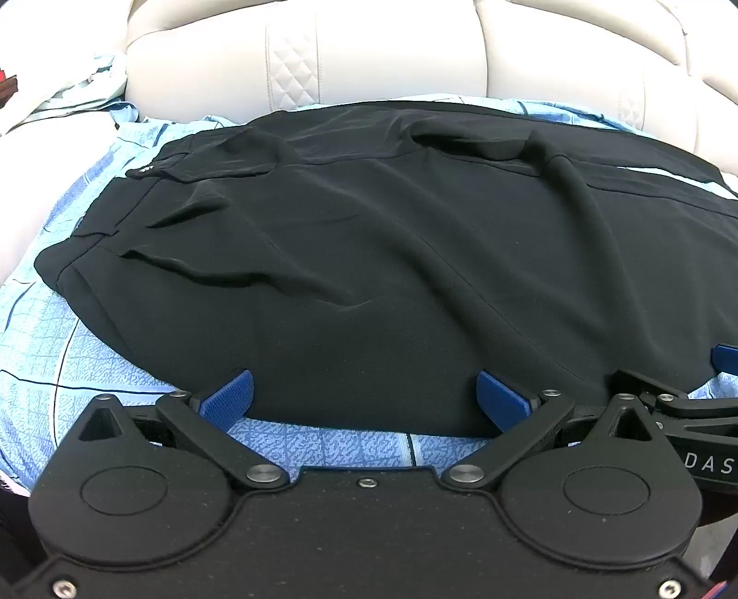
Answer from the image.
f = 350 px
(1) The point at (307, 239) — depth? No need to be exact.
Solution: 19 centimetres
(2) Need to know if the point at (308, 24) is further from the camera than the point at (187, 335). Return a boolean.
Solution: true
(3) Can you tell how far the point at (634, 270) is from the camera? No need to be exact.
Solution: 17 centimetres
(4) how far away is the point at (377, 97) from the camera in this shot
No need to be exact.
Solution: 50 centimetres
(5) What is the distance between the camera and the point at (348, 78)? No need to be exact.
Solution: 48 centimetres
